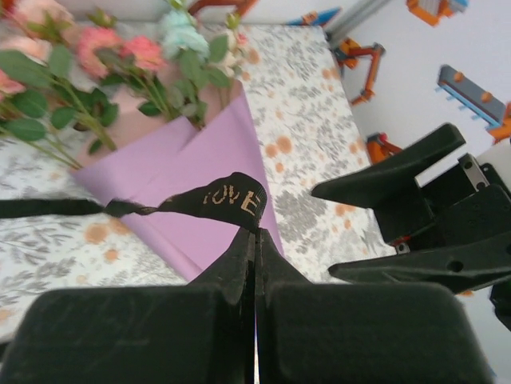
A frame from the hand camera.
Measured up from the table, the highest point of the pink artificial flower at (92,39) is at 6 centimetres.
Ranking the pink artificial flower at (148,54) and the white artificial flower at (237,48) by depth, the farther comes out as the white artificial flower.
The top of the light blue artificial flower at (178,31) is 6 centimetres above the table.
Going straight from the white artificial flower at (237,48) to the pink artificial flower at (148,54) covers 18 centimetres.
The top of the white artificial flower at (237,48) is 6 centimetres above the table.
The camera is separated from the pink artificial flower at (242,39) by 59 centimetres.
